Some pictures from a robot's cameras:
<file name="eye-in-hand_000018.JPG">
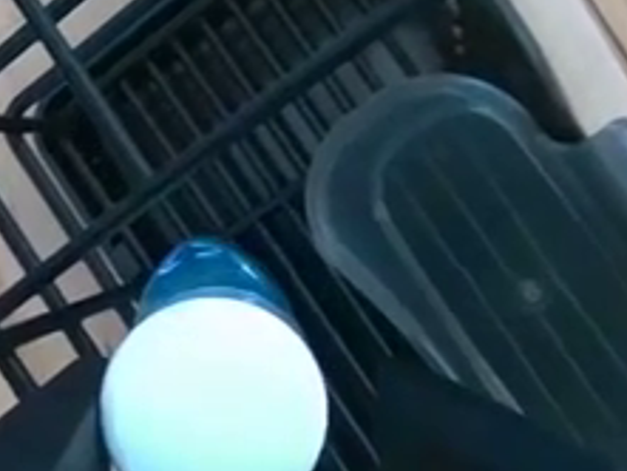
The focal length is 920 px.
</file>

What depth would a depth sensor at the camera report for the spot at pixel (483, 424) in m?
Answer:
Depth: 0.089 m.
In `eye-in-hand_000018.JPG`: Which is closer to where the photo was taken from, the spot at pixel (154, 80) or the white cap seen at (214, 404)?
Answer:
Going with the white cap seen at (214, 404).
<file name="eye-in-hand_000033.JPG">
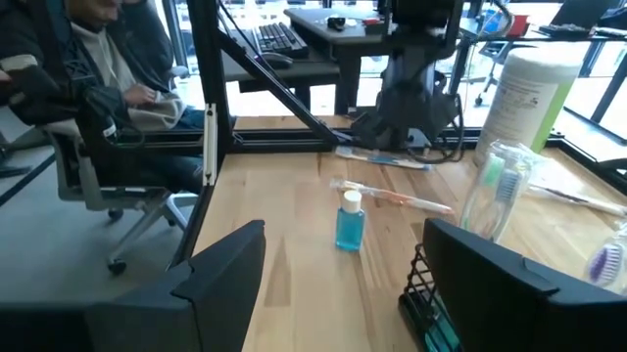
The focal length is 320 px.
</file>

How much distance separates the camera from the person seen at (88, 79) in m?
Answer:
I'd estimate 0.546 m.
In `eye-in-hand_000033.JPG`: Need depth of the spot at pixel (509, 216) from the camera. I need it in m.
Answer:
0.267 m, roughly.
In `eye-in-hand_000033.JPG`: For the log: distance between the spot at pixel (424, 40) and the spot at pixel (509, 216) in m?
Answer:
It comes to 0.216 m.
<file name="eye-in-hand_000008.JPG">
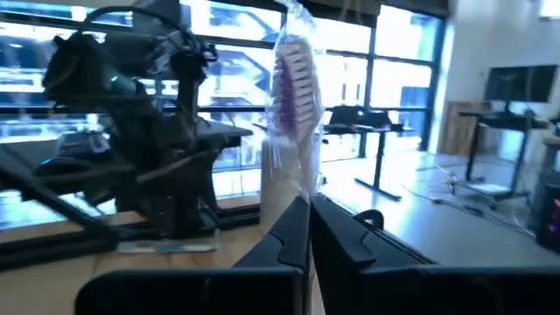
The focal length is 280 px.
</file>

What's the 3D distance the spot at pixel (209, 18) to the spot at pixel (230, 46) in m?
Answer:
Close to 0.374 m.
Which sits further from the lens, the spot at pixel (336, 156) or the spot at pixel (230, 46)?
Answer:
The spot at pixel (336, 156), it's more distant.
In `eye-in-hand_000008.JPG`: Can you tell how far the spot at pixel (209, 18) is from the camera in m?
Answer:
Close to 3.231 m.
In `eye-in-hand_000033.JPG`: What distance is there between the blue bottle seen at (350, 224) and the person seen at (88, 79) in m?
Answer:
Close to 0.517 m.
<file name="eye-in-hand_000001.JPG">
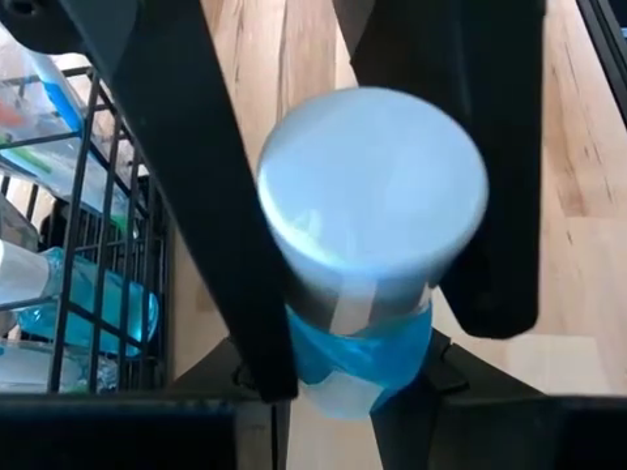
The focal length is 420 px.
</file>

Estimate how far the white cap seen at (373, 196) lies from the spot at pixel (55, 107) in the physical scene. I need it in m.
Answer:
Straight line: 0.167 m.
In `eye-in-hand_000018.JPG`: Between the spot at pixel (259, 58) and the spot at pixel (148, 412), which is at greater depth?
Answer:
Looks like the spot at pixel (259, 58).
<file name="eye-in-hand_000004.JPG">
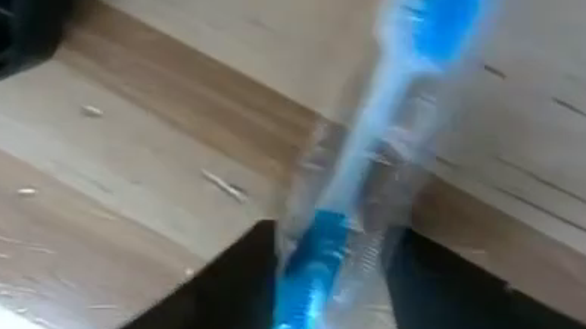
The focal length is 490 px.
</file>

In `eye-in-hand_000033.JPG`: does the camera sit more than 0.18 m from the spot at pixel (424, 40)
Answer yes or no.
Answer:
Yes.
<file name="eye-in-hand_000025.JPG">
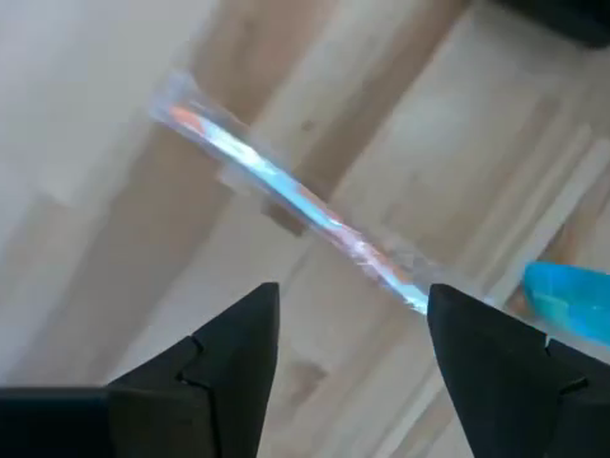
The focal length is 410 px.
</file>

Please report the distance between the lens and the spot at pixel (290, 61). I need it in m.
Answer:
The depth is 0.172 m.
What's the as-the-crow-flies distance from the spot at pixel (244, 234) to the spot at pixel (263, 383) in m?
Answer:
That's roughly 0.093 m.
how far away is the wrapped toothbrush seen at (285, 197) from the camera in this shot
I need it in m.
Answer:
The camera is 0.173 m from the wrapped toothbrush seen at (285, 197).
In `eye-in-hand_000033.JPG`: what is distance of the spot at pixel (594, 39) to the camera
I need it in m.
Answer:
Maybe 2.051 m.
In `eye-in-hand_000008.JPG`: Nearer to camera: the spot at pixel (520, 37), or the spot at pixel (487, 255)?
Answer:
The spot at pixel (487, 255) is in front.
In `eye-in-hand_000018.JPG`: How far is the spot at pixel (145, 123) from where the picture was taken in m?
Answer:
It's 0.179 m away.
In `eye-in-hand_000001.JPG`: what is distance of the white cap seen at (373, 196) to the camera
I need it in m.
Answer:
It's roughly 0.040 m from the lens.
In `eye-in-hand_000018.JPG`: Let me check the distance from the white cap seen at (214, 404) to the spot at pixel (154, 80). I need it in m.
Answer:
0.104 m
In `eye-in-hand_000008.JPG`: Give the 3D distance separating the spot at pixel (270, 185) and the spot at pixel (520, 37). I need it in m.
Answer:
It's about 5.724 m.
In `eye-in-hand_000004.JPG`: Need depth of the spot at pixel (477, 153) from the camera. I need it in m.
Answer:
Its depth is about 0.087 m.
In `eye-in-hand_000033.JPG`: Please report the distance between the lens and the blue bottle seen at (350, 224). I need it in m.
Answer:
It's about 0.411 m away.
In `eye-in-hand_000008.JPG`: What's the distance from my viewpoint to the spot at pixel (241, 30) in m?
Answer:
Estimated at 3.398 m.
